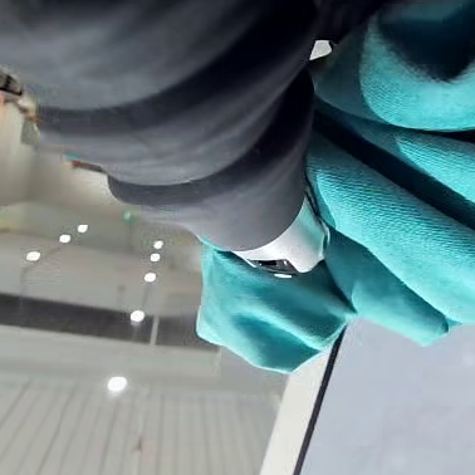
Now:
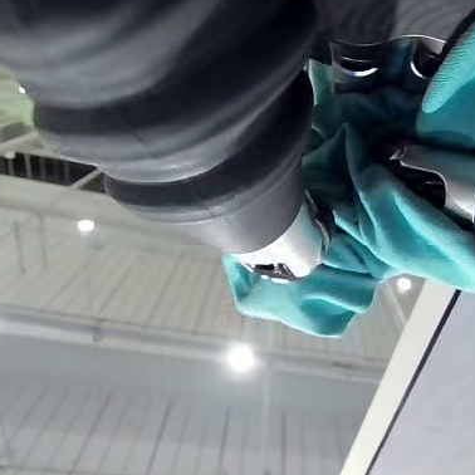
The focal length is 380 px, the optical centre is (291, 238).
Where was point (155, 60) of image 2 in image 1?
on the gripper
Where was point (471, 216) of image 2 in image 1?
moved
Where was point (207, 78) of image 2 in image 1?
on the gripper
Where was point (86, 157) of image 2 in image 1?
on the gripper
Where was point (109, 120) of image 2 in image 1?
on the gripper
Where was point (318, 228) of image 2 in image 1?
on the gripper
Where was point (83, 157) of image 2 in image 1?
on the gripper
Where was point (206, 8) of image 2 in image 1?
on the gripper
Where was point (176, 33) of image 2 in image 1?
on the gripper
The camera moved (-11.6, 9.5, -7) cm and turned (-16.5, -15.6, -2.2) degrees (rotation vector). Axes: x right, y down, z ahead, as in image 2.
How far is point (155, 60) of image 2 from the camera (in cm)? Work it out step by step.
Match in image 1: it moves with the camera, so can't triangulate
Depth by eye ≈ 4.3 cm
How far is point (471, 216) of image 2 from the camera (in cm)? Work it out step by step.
Match in image 1: it moved, so can't triangulate
Depth by eye ≈ 9.2 cm
